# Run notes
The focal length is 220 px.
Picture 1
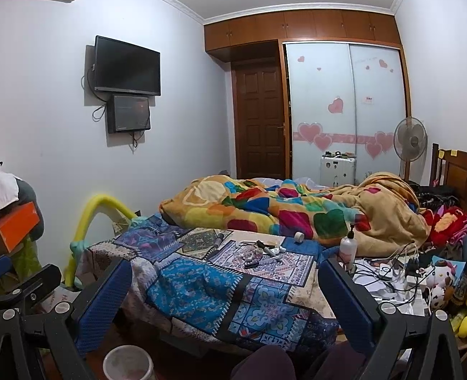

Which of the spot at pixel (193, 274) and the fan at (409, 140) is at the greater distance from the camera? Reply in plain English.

The farther one is the fan at (409, 140).

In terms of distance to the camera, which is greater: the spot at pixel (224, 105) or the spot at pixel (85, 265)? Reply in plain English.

I think the spot at pixel (224, 105).

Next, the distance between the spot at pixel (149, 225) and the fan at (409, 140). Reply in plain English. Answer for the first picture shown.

Just about 2.207 metres.

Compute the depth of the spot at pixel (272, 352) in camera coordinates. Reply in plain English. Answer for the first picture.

Approximately 0.360 metres.

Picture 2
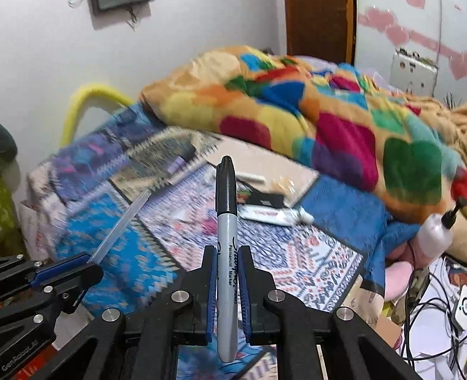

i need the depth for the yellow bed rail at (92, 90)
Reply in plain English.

About 0.971 metres.

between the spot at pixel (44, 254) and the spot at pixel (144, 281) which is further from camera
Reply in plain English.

The spot at pixel (44, 254) lies farther out.

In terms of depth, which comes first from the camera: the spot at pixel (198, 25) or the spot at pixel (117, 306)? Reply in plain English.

The closer one is the spot at pixel (117, 306).

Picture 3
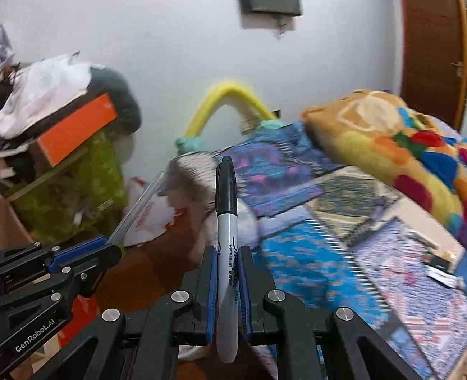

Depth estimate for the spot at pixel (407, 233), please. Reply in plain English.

0.349 metres or so.

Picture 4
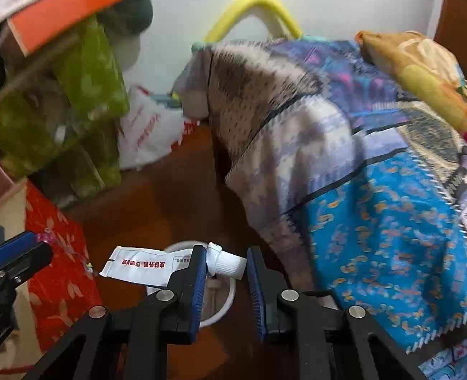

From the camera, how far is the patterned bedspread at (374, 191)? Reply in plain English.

Approximately 0.212 metres.

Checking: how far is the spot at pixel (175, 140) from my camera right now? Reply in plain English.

Estimated at 0.859 metres.

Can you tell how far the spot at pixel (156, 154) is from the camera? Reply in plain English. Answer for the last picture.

Estimated at 0.828 metres.

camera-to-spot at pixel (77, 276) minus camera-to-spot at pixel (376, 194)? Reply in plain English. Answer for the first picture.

I'd say -0.148 metres.

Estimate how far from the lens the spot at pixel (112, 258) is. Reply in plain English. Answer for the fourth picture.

I'd say 0.138 metres.

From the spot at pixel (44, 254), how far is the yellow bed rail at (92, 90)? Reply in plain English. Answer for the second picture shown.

roughly 0.922 metres

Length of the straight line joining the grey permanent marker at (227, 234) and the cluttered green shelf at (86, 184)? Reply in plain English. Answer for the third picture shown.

About 0.684 metres, straight-line.

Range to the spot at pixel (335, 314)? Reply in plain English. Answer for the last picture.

I'd say 0.068 metres.

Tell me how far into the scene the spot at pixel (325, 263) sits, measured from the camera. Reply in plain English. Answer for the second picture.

Maybe 0.258 metres.

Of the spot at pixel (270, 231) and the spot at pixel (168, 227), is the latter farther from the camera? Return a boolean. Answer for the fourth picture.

true

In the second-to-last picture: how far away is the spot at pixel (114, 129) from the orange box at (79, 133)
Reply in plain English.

0.439 metres or so.

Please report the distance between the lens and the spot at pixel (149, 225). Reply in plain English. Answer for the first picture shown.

I'd say 1.044 metres.

